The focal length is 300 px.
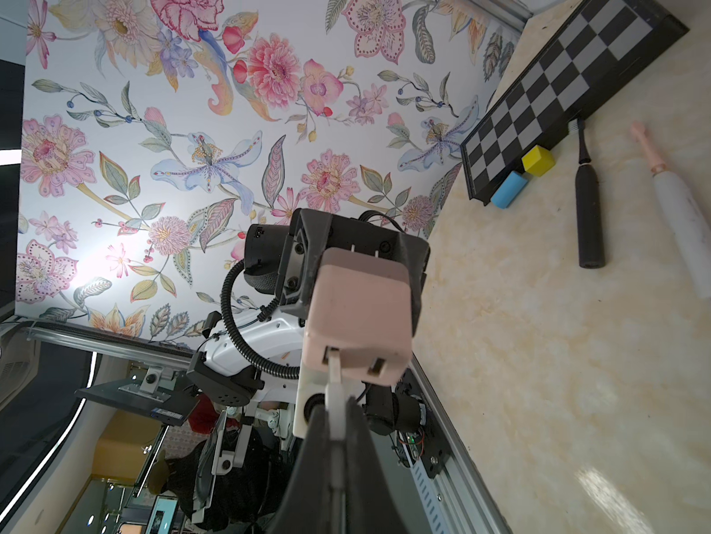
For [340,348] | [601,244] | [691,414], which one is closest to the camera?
[340,348]

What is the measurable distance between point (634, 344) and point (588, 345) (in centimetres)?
4.5

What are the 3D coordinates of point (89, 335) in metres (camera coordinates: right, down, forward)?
(-0.680, 0.162, 0.721)

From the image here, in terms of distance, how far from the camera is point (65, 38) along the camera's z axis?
1.734 feet

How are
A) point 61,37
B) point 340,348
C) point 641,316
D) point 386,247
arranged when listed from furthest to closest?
point 61,37 > point 641,316 > point 386,247 > point 340,348

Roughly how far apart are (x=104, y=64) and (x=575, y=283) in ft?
2.959

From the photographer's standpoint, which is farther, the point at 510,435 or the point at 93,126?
the point at 93,126

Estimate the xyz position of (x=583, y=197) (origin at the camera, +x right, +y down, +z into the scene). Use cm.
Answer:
(29.3, -8.5, 40.3)

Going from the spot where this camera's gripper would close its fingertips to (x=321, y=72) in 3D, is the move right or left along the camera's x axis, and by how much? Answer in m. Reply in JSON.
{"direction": "left", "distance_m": 0.072}

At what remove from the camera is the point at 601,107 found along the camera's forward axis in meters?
0.434

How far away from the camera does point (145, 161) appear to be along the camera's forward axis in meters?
0.634

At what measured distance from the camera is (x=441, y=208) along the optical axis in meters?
0.751

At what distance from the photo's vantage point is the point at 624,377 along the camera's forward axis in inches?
13.31

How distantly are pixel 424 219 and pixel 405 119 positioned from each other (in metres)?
0.242

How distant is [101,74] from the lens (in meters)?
0.561

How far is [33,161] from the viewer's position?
0.585m

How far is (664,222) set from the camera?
0.338m

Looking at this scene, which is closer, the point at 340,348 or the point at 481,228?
the point at 340,348

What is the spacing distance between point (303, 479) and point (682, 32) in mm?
572

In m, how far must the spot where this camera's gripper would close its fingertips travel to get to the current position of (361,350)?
0.023

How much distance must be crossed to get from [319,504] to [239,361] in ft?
1.118

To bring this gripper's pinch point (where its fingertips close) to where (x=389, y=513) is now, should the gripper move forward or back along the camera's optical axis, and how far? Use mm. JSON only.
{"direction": "back", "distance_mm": 34}

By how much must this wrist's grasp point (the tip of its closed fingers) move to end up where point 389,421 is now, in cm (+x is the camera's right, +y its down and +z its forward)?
(6.5, 21.3, 45.9)

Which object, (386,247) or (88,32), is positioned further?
(88,32)

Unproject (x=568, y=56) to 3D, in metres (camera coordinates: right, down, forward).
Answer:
(0.320, -0.296, 0.461)

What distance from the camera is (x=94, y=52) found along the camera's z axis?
1.794ft

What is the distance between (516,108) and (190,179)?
68.7 cm
